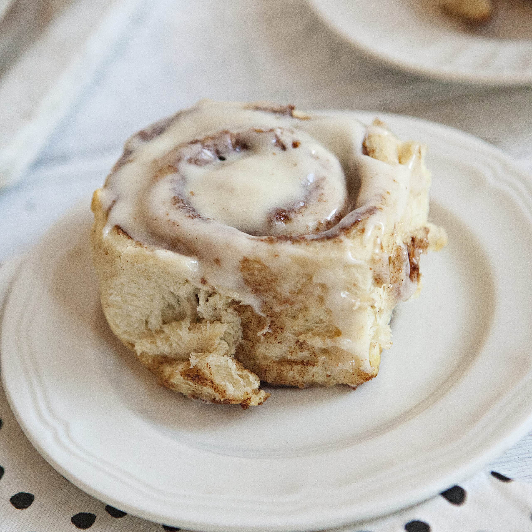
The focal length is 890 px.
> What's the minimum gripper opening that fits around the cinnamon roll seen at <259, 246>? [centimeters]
8.7
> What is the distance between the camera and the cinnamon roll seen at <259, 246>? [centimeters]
21.7
